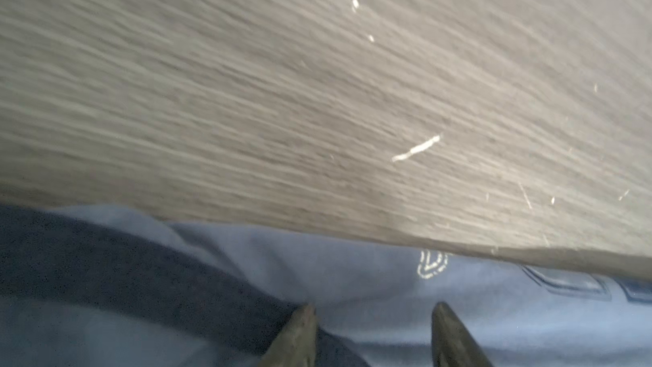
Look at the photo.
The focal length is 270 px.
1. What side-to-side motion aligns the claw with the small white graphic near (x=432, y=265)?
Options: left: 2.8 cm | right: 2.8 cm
right: 2.8 cm
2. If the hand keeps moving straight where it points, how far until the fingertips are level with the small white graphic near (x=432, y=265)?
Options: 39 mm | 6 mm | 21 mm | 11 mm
21 mm
